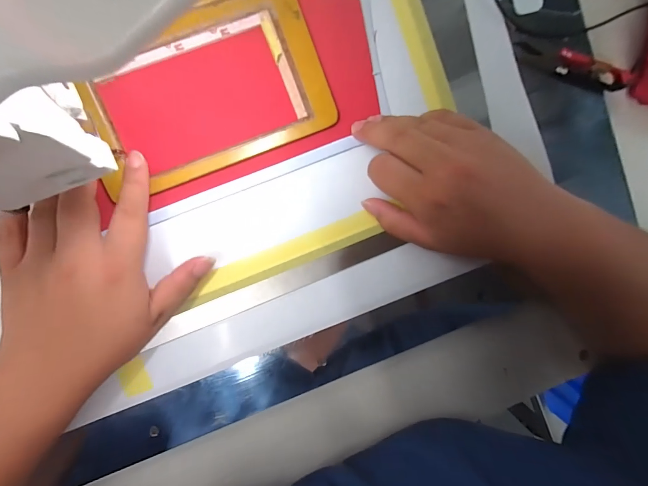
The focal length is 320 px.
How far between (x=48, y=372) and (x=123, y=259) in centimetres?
8.1

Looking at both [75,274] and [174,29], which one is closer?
[75,274]

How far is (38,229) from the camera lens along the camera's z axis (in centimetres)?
21.4

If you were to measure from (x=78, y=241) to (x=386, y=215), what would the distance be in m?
0.23

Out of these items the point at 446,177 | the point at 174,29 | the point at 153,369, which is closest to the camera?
the point at 446,177

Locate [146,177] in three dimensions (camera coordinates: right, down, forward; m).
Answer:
(-0.137, -0.051, 0.242)

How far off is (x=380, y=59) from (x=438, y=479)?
12.65 inches

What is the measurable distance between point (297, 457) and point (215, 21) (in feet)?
1.28

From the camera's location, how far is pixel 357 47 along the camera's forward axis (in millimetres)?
259

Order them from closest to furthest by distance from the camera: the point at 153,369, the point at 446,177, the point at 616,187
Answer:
1. the point at 446,177
2. the point at 153,369
3. the point at 616,187

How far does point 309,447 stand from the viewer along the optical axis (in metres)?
0.31

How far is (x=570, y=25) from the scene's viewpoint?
0.28 metres

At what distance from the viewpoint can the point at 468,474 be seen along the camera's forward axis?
22.3 centimetres

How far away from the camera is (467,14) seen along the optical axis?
0.27 m

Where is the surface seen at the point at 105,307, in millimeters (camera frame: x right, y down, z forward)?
(-150, 44, 216)

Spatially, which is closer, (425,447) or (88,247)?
(88,247)

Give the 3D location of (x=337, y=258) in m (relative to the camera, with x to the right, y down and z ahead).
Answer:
(0.014, 0.015, 0.329)

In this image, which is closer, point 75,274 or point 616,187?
point 75,274

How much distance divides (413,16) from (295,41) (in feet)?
0.34

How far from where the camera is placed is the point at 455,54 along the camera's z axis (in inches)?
11.09

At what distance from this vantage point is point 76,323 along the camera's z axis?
206 millimetres

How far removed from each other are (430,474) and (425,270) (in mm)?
153

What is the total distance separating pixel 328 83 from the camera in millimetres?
260
